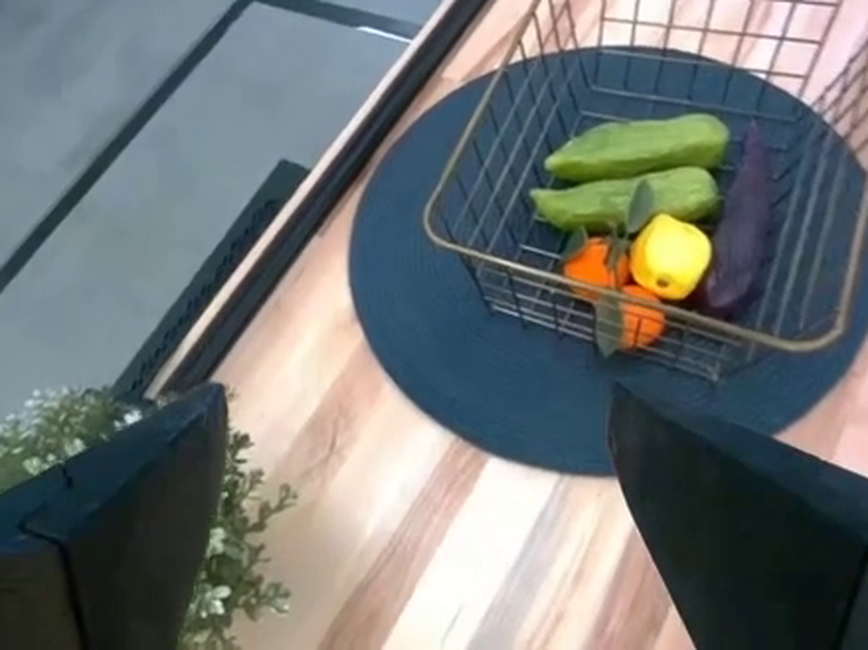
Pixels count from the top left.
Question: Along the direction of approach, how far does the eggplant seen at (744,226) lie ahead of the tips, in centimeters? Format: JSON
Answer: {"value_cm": 32.7}

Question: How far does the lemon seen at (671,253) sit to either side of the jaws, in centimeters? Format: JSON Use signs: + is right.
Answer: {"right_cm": 19.2}

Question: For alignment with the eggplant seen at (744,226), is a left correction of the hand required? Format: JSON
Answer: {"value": false}

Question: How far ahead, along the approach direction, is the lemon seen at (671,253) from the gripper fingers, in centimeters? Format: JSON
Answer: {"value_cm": 30.4}

